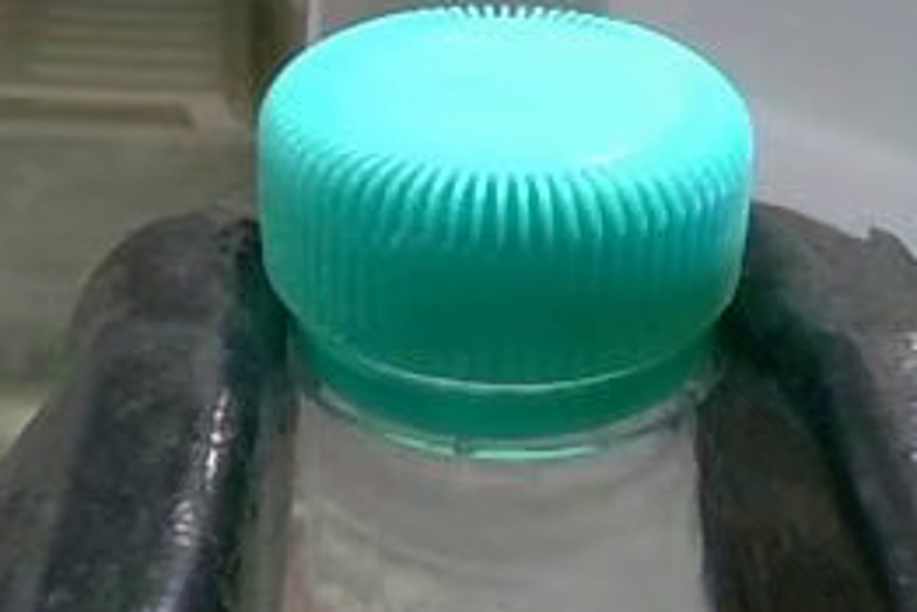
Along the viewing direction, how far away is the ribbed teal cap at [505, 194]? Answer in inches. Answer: 2.9
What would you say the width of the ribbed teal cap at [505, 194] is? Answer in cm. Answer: 2.8
